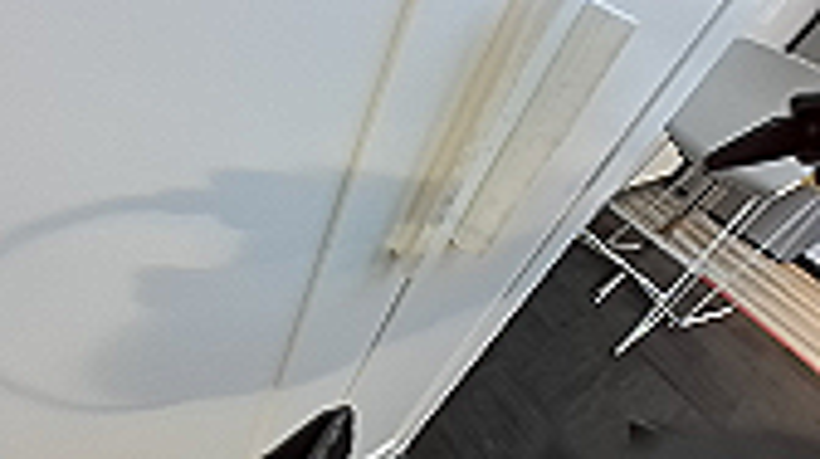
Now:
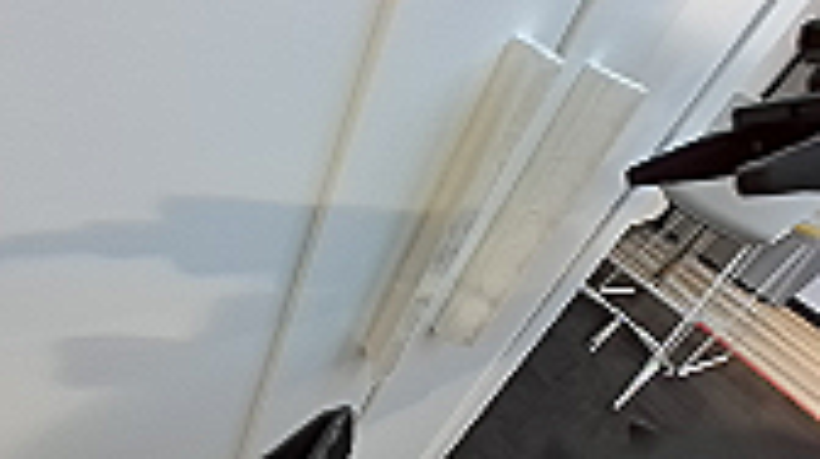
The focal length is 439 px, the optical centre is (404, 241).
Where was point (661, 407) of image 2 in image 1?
[661, 354]
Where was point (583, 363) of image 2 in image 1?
[588, 314]
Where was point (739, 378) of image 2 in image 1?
[740, 329]
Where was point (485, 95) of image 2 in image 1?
[502, 24]
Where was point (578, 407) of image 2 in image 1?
[581, 352]
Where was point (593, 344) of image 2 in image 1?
[598, 295]
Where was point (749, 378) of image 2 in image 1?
[750, 329]
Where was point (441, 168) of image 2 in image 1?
[464, 89]
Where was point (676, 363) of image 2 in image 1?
[679, 314]
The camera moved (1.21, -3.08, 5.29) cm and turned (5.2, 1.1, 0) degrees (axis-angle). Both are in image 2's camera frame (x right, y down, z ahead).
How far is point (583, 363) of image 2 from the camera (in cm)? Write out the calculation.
In image 1: (588, 314)
Lens distortion: small
Corrected for the turn = (588, 314) rotated by (-5.2, -1.1, 0) degrees = (582, 355)
Shift in y = 355 - 363 = -8 px, too small to triangulate
Depth by eye ~ 181.1 cm
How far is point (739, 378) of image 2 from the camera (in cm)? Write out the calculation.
In image 1: (740, 329)
Lens distortion: small
Corrected for the turn = (740, 329) rotated by (-5.2, -1.1, 0) degrees = (734, 370)
Shift in y = 370 - 378 = -8 px, too small to triangulate
Depth by eye ~ 211.4 cm
